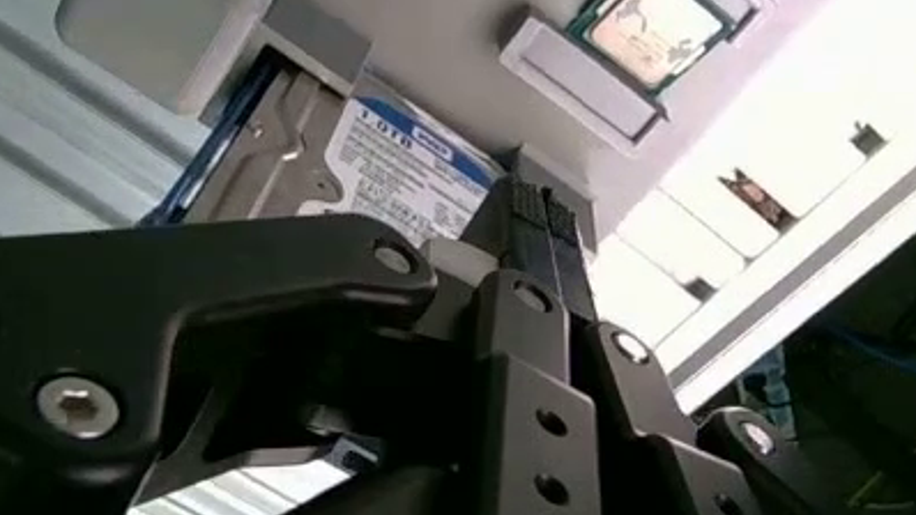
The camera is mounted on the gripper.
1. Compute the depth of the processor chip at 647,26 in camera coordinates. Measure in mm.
Approximately 280 mm.
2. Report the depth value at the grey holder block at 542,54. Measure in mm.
About 287 mm from the camera.
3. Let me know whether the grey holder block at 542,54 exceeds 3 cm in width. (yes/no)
no
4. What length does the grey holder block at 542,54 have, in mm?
Around 55 mm, longest side.
